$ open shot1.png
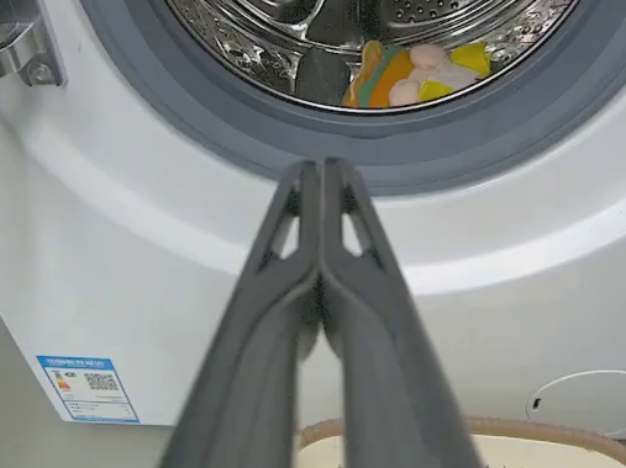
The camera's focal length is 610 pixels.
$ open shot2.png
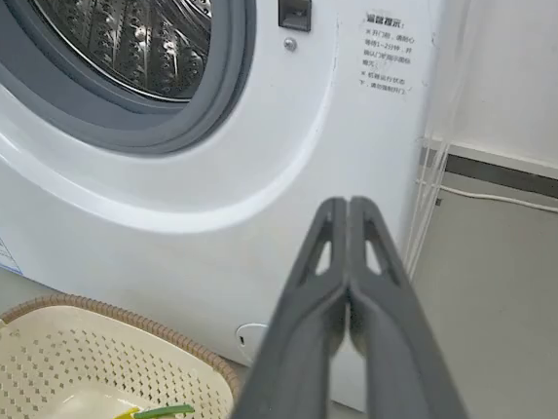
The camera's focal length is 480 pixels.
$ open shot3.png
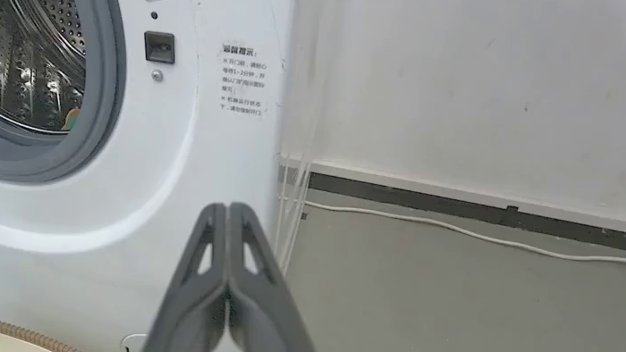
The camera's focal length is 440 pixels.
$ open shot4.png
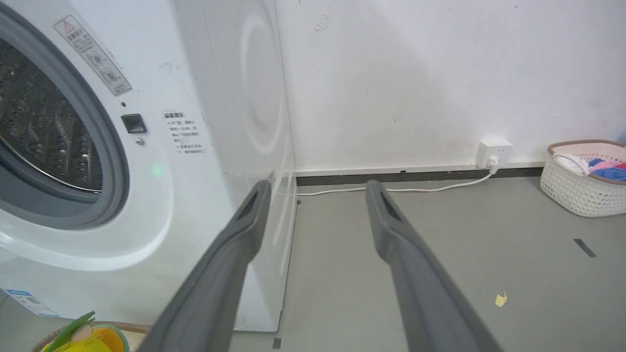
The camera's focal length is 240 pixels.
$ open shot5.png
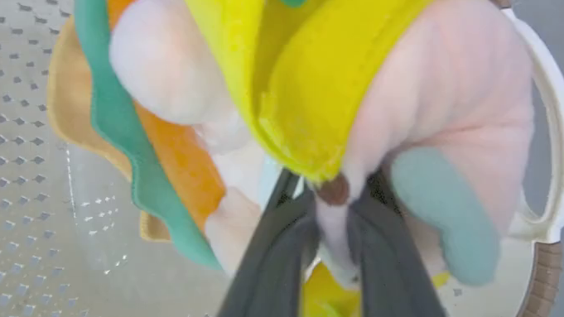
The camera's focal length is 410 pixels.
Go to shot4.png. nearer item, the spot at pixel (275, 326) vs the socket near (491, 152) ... spot at pixel (275, 326)
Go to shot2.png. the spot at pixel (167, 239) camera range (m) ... 0.506
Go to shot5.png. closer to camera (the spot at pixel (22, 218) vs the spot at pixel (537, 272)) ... spot at pixel (537, 272)
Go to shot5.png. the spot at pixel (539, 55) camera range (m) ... 0.165
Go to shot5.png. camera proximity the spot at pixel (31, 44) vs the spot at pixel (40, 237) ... spot at pixel (31, 44)
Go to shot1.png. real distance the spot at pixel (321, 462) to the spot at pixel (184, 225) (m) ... 0.213
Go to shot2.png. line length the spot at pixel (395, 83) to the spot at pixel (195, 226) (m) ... 0.264
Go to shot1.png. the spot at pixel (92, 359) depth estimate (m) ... 0.556
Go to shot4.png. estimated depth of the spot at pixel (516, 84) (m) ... 0.713
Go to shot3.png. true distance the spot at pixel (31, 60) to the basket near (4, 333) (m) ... 0.409
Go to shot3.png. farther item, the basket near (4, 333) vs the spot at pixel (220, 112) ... basket near (4, 333)
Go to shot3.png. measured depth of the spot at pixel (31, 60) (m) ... 0.609
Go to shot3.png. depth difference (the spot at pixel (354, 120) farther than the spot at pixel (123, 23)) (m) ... 0.590
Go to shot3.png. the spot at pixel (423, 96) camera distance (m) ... 0.849
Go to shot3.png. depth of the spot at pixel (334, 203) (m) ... 0.958
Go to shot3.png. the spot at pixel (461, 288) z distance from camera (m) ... 0.821
